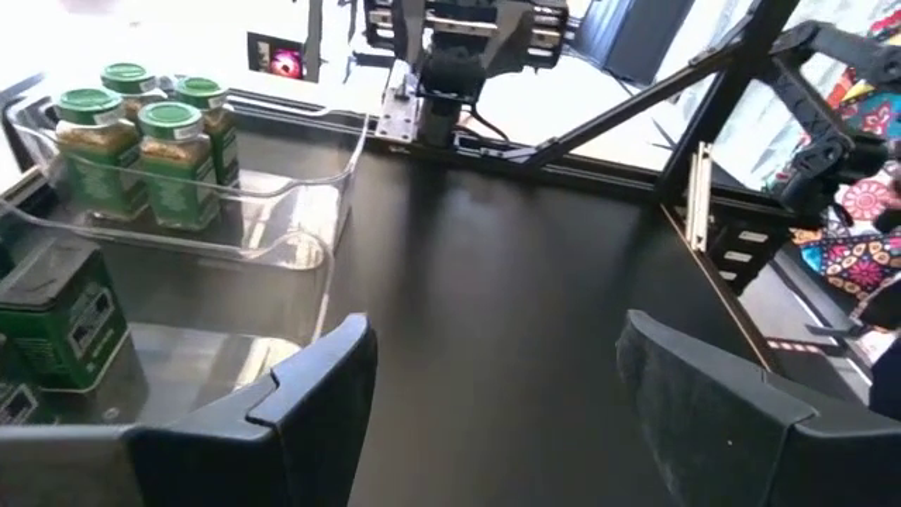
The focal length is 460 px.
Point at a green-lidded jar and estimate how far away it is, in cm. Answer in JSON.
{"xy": [176, 148], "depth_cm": 37.6}
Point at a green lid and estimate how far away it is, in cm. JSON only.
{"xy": [171, 120], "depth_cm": 36.8}
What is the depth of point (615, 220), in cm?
62.4
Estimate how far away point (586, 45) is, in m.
4.058
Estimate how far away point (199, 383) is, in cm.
32.1
